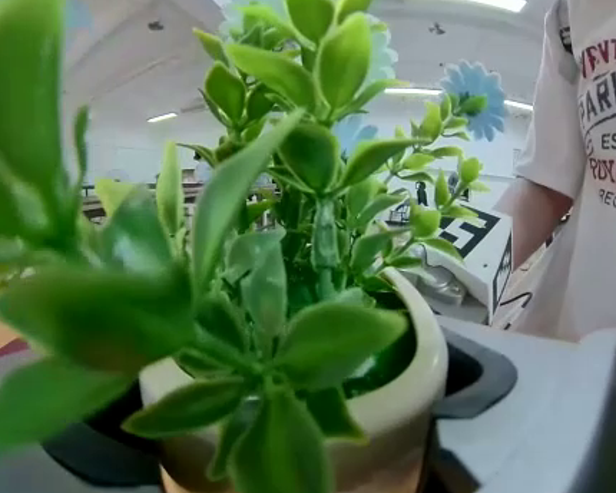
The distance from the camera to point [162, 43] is 6.5 feet.
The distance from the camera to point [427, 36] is 7.1 feet.
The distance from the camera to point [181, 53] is 7.6 feet.
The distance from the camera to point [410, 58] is 9.0 feet.
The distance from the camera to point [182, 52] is 7.5 feet.
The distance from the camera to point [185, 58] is 7.9 feet.
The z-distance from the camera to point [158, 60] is 7.6 feet.
